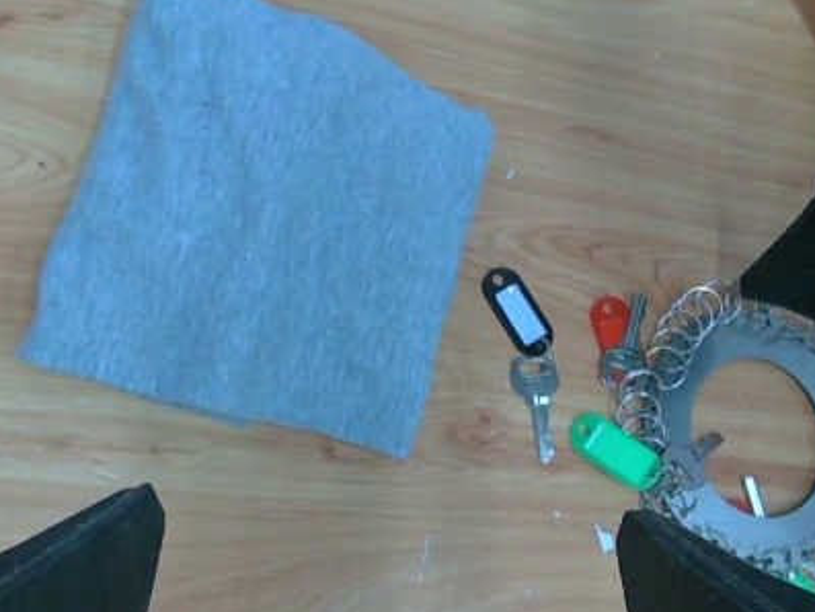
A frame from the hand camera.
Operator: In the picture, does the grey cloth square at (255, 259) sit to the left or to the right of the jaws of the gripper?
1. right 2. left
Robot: 2
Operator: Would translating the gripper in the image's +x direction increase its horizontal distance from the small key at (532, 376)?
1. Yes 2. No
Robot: 2
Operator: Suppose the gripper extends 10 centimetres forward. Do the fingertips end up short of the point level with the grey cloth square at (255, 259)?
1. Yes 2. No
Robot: 1
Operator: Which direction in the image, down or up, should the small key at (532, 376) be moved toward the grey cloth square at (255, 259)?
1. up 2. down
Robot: 1
